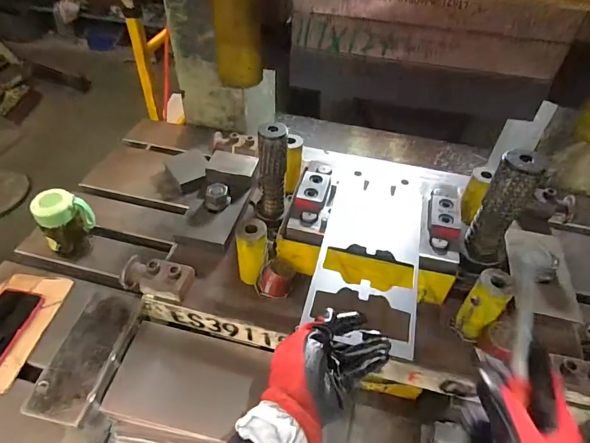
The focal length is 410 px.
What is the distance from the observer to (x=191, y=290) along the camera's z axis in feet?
1.849

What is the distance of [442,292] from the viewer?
1.763 feet

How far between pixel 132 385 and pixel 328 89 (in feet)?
6.034

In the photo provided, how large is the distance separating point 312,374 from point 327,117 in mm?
1920

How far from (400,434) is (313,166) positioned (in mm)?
406

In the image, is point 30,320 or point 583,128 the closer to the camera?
point 583,128

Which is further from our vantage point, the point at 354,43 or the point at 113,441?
the point at 113,441

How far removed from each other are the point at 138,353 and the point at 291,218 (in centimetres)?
26.5

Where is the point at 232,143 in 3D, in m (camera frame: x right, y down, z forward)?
(-0.117, -0.145, 0.756)

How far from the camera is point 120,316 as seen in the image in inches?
21.19

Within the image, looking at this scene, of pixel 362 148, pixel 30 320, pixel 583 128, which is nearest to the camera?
pixel 583 128

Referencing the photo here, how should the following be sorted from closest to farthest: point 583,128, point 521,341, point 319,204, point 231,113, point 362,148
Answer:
point 583,128 < point 521,341 < point 319,204 < point 231,113 < point 362,148

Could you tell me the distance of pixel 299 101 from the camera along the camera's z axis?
2.017 meters

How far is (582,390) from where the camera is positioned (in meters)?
0.459

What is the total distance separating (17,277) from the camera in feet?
2.398

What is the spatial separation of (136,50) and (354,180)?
32.88 inches

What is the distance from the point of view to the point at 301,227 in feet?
1.786

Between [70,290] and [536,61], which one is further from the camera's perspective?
[70,290]

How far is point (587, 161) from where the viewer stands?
2.905ft

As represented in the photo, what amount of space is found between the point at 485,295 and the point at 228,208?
0.390m

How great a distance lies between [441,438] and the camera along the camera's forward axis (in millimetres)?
524

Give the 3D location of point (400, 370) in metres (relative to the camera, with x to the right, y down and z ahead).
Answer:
(0.132, 0.188, 0.519)

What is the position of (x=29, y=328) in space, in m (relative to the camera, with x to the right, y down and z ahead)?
(-0.429, 0.173, 0.653)
